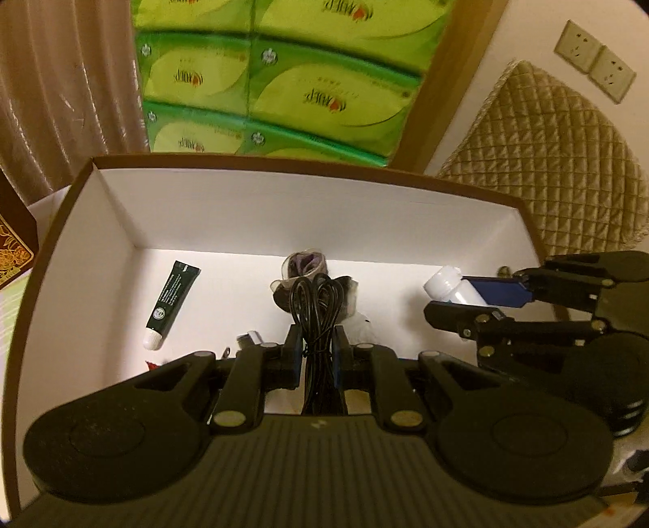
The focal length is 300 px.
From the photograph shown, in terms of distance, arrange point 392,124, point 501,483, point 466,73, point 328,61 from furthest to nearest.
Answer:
point 466,73 > point 392,124 > point 328,61 > point 501,483

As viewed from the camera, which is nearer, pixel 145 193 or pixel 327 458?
pixel 327 458

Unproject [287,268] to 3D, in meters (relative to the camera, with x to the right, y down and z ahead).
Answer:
(-0.025, 0.006, 0.229)

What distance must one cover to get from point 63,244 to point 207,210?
110mm

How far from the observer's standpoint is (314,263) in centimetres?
22.5

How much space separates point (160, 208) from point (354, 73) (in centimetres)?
17.8

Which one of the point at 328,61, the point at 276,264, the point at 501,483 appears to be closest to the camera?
the point at 501,483

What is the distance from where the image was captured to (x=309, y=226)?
0.24m

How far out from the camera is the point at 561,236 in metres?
0.46

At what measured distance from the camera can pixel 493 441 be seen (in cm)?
4.7

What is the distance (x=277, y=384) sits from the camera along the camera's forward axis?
99mm

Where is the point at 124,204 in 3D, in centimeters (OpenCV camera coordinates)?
(-15.5, -4.4, 20.0)

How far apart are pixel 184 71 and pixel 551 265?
1.073ft

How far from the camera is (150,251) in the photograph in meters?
0.25

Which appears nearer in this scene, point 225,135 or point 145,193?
point 145,193

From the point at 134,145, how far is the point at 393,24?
4.137 ft

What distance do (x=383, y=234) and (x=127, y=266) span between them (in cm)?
22.8

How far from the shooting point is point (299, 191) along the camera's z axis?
0.663 feet

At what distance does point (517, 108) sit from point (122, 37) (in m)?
1.16

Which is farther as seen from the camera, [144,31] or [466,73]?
[466,73]

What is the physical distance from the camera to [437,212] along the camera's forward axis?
8.74 inches

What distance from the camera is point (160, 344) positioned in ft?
0.70

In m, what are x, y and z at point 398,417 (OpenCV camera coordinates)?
(0.018, 0.036, 0.061)
